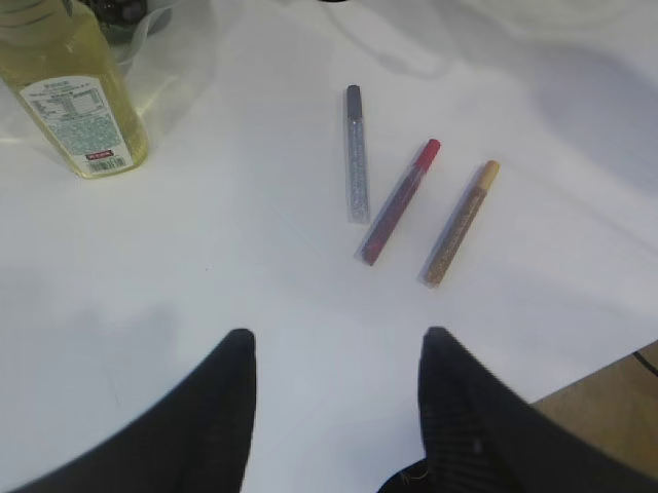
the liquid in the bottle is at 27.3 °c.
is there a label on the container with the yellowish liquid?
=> yes, there's a label on it.
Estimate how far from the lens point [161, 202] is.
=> In this image, the depth of point [161, 202] is roughly 40.7 cm.
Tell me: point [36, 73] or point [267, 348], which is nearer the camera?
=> Between point [36, 73] and point [267, 348], the one that comes first in depth is point [36, 73].
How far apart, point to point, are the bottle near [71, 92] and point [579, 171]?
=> The distance from the bottle near [71, 92] to point [579, 171] is 41.3 cm.
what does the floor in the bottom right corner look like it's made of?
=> wood, or something wood-look
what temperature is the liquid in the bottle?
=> it's at 27.3 °c.
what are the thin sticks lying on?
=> a white tabletop
